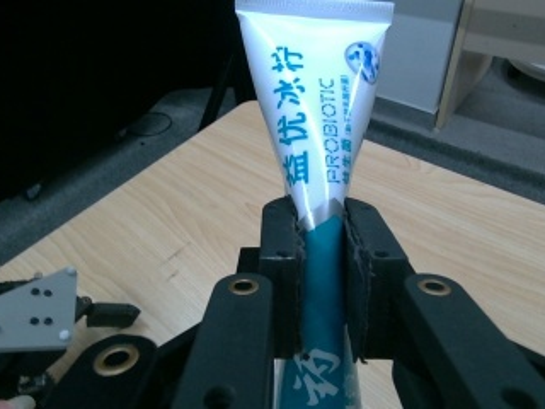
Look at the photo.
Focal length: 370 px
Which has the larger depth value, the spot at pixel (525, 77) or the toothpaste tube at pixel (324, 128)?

spot at pixel (525, 77)

